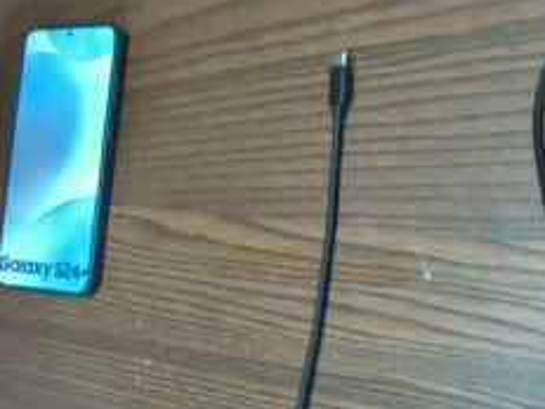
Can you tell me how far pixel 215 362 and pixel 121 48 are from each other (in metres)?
0.19

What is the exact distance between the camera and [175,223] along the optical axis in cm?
43.6

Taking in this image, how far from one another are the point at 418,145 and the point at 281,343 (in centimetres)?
12.2

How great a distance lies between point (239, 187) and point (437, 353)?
13.9 centimetres

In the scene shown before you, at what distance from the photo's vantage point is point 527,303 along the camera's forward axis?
12.98 inches

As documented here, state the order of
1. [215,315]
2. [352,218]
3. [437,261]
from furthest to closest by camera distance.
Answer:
[215,315] → [352,218] → [437,261]

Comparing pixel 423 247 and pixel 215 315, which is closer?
pixel 423 247

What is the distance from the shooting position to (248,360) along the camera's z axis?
1.322 ft

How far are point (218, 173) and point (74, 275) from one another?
10.5cm

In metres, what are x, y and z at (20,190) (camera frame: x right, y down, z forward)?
(-0.147, -0.008, 0.490)

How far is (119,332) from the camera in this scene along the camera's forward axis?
0.45 metres

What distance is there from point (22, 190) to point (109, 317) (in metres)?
0.10

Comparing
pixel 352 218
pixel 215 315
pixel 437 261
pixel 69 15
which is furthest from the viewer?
pixel 69 15

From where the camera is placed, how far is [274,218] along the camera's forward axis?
404 mm

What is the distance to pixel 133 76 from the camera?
464 mm

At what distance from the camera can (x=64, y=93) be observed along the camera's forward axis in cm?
47.8

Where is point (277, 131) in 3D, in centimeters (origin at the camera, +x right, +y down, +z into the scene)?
(0.4, -3.8, 40.9)

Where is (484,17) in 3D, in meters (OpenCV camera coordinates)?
(0.102, -0.089, 0.355)

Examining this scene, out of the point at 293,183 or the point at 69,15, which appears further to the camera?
the point at 69,15

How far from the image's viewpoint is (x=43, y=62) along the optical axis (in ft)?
1.61

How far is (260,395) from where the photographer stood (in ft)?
1.30

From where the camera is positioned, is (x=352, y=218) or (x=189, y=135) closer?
(x=352, y=218)

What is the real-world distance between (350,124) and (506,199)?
0.09 m
